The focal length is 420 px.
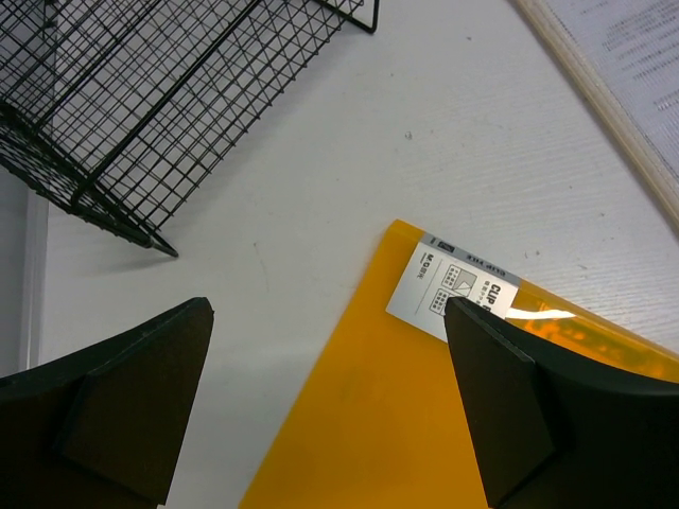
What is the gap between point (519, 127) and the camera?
0.999 ft

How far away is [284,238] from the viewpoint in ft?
1.013

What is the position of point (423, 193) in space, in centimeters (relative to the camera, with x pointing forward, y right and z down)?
(30.2, 5.9, -4.8)

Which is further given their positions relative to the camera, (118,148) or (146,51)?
(146,51)

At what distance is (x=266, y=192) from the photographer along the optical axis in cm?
32.0

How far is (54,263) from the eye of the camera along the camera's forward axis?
332 millimetres

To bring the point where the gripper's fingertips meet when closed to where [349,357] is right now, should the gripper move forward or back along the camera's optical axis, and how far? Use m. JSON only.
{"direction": "forward", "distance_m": 0.131}

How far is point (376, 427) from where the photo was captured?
267 millimetres

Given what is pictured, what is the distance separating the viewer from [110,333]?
12.21 inches

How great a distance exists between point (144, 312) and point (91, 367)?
24.6 centimetres

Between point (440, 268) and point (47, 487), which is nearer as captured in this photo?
point (47, 487)

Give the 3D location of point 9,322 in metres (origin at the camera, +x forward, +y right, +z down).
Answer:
(0.327, -0.266, 0.050)

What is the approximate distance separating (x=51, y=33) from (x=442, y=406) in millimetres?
482

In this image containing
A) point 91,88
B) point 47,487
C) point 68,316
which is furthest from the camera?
point 91,88

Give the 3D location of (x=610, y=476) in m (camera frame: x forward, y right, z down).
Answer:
(0.062, 0.041, 0.033)

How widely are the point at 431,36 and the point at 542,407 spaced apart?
1.090 feet

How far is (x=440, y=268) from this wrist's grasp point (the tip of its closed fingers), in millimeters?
141

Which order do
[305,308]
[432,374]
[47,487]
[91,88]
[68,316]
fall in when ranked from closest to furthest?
[47,487], [432,374], [305,308], [68,316], [91,88]

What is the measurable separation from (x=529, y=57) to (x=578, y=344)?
21.7 centimetres

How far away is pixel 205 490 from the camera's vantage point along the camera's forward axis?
0.899 feet

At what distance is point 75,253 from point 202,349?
25.5 cm

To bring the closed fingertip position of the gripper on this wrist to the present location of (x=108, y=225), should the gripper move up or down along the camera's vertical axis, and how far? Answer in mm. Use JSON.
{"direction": "up", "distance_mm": 37}

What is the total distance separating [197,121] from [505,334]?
0.317 meters

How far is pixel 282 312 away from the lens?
0.296 metres

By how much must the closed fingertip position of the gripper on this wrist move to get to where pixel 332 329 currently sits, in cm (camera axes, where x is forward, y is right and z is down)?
(13.8, -0.1, 3.2)

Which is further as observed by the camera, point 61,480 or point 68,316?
point 68,316

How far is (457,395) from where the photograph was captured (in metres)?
0.265
